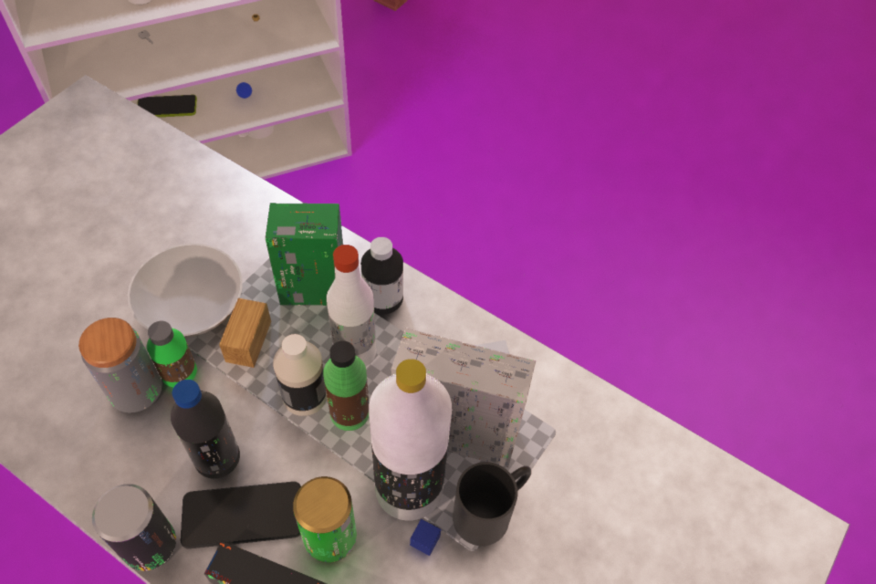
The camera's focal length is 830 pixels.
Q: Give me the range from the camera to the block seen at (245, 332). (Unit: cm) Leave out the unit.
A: 112.9
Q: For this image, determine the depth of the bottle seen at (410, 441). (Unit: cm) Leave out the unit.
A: 84.7
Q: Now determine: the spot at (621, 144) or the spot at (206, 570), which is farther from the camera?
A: spot at (621, 144)
